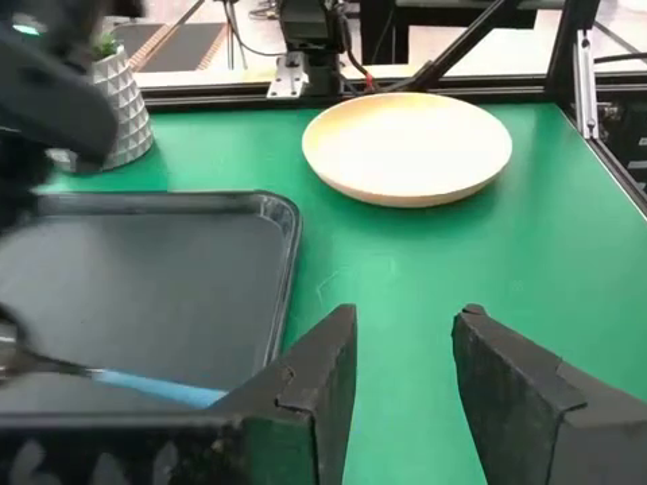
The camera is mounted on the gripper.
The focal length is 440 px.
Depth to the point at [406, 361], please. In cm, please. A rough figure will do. Close to 36 centimeters.
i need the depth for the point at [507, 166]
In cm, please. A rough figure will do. Somewhere near 58 centimeters.
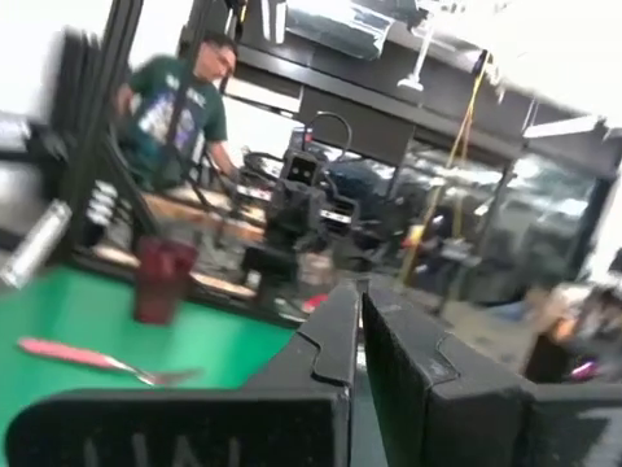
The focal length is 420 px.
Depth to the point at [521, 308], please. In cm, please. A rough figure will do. Close to 464 centimeters.
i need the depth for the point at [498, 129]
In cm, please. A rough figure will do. Somewhere near 458 centimeters.
